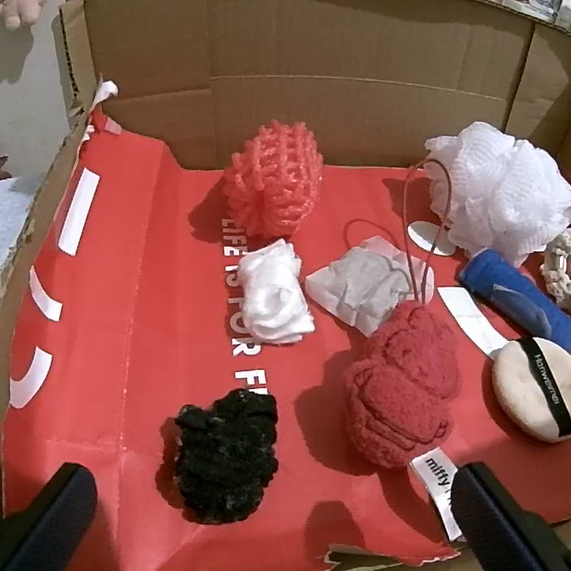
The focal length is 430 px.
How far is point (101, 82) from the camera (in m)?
0.192
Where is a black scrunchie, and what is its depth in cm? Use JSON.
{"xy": [226, 453], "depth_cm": 13.2}
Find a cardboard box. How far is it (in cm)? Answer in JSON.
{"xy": [342, 37], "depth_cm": 20.6}
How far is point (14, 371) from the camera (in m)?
0.122
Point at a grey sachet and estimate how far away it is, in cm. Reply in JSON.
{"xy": [360, 284], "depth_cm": 19.8}
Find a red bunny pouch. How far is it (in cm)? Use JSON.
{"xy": [402, 393], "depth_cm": 14.3}
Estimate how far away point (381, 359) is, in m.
0.153
